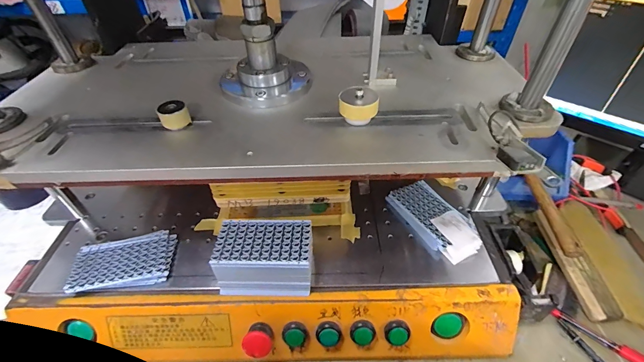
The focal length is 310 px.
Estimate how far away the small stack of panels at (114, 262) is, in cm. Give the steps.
Endpoints: (68, 275), (174, 253)
True size ≈ 15.0 cm
Size in the image = √((174 − 68)² + (275 − 253)²) = 108 px
Distance = focal length × true size ÷ size in the image = 310 × 15.0 ÷ 108 = 43.1 cm
